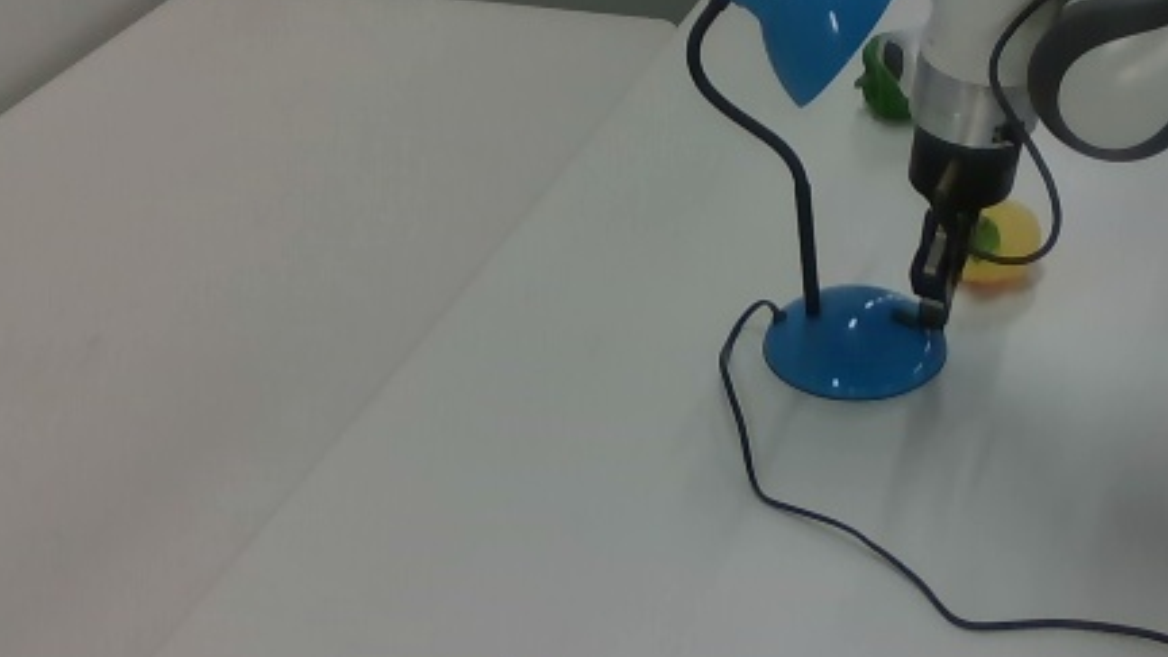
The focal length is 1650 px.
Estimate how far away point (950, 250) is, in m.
1.142
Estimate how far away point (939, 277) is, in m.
1.130
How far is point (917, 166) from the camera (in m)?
1.121
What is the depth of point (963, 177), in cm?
110.4
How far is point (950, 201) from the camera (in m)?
1.117
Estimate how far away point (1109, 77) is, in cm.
92.9
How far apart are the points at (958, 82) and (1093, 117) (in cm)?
13.2
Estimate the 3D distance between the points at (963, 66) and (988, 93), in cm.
2.4
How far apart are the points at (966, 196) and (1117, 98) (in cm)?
19.1
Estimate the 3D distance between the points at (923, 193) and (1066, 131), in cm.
17.4
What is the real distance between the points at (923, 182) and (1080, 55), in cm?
20.5
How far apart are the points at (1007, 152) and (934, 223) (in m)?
0.069
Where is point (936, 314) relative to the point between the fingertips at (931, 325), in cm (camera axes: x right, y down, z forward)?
0.1, -0.7, -2.5
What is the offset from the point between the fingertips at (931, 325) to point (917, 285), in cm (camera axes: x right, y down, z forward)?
-1.9, -2.5, -8.2
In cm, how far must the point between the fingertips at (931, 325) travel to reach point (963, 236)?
10.1
